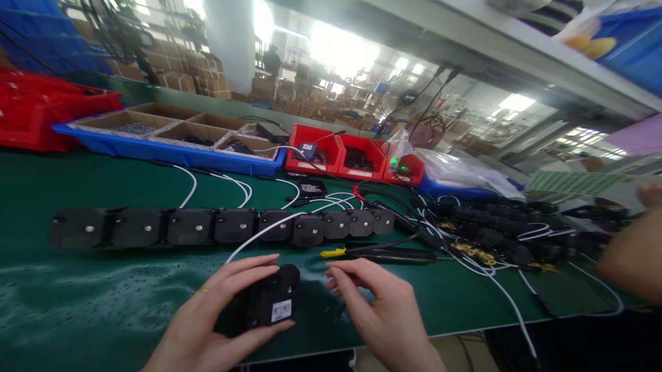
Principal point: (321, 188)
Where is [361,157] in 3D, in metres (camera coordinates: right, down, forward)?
(0.148, -0.151, 0.601)

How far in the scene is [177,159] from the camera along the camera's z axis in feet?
1.24

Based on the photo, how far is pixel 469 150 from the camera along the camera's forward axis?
3.411ft

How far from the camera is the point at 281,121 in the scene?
123.1 cm

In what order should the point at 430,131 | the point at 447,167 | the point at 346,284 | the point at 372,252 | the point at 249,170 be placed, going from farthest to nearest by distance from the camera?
the point at 430,131 → the point at 447,167 → the point at 249,170 → the point at 372,252 → the point at 346,284

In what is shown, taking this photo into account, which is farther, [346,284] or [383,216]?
[383,216]

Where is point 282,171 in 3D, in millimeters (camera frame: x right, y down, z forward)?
(-109, -66, 467)

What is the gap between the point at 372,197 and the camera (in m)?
0.51

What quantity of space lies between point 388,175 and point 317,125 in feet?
2.09

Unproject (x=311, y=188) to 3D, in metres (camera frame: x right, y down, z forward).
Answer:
(-0.026, 0.001, 0.455)

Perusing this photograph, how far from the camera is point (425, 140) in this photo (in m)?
0.99

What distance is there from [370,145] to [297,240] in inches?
20.73

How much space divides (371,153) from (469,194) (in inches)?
18.72

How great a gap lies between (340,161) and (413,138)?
80.5 cm

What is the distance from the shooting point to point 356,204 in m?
0.46

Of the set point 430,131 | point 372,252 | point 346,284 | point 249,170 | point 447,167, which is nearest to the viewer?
point 346,284

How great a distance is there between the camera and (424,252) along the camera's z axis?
1.113ft

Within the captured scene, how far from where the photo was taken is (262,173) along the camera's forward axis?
428 millimetres

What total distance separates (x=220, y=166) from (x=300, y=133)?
0.30 m

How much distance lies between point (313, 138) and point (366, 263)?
53.2 cm

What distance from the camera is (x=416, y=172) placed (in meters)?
0.60

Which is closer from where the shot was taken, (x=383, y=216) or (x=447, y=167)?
(x=383, y=216)
